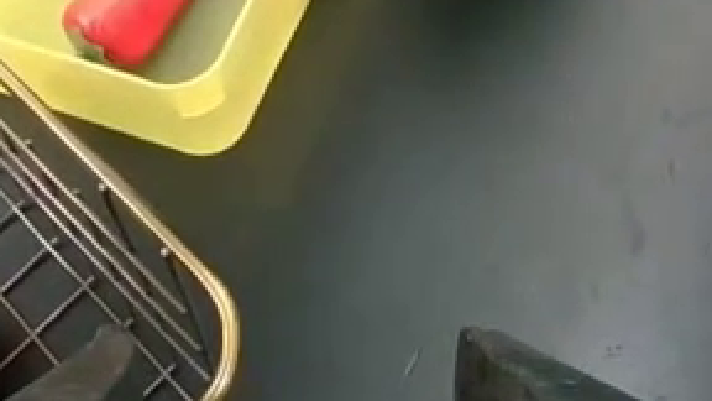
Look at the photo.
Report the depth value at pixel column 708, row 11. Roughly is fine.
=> 35 centimetres.
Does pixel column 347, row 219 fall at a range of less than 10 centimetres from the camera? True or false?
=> False.
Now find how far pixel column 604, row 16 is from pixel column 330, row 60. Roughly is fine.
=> 11 centimetres.
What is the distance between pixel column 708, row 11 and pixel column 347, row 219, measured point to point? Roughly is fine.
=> 17 centimetres.
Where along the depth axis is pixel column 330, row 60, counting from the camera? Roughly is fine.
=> 35 centimetres.
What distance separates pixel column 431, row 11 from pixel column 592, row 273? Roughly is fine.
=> 13 centimetres.
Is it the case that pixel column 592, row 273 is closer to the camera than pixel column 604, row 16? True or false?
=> True.
